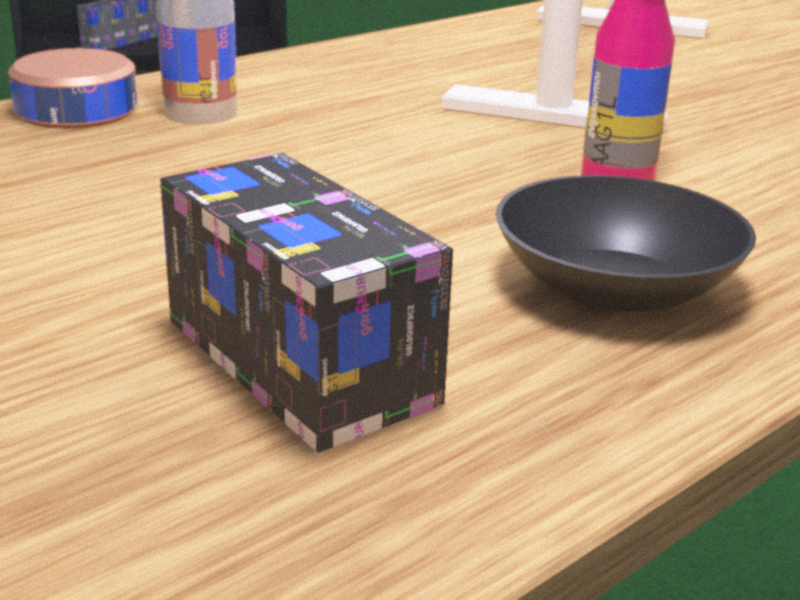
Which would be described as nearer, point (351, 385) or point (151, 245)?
point (351, 385)

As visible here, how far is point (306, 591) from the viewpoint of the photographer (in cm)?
35.7

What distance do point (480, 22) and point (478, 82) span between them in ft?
0.674

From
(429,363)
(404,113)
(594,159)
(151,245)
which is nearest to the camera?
(429,363)

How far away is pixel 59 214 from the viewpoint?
62.3 cm

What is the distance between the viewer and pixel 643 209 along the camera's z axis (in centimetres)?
59.8

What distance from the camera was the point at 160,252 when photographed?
582 mm

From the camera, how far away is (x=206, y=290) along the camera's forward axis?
47.1cm

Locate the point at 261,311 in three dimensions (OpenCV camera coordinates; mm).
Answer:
(-54, 5, 433)

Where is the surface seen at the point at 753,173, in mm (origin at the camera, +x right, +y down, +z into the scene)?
(229, -82, 715)

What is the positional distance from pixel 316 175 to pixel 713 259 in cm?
21.0

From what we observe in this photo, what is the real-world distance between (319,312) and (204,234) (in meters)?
0.087

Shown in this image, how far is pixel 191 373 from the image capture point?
0.475 m

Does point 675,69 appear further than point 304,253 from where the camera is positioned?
Yes

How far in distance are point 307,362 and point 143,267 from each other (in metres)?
0.186

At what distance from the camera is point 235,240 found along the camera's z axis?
17.16 inches

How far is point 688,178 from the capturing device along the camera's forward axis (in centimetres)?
70.3
